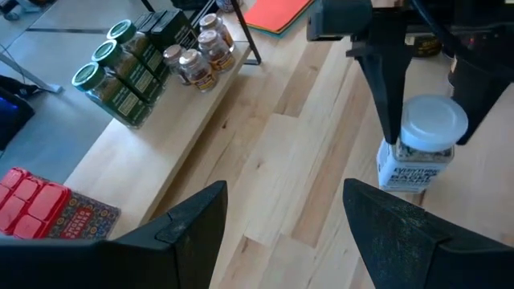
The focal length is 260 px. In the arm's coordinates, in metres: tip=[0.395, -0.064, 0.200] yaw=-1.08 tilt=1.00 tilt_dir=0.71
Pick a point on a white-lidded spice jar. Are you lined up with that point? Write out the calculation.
White-lidded spice jar: pixel (419, 152)
Spot straight below the gripper: (332, 272)
Offset right in the image ≈ 0.086 m
Offset up in the image ≈ 0.061 m
Image right, in the arm's axes = (cos(yaw), sin(yaw)) = (cos(-1.08), sin(-1.08)) = (0.471, -0.882)
Image up, in the arm's axes = (-sin(yaw), cos(yaw)) = (0.882, 0.471)
Move = offset right * image right + offset up * image up = 0.086 * (0.471, -0.882) + 0.061 * (0.882, 0.471) = (0.094, -0.047) m
Goal = tip + move = (0.395, -0.064) + (0.094, -0.047) = (0.489, -0.111) m
Distance to move = sqrt(0.094^2 + (-0.047)^2) = 0.105 m
Lined up (within 0.02 m)? 0.105 >= 0.02, so no
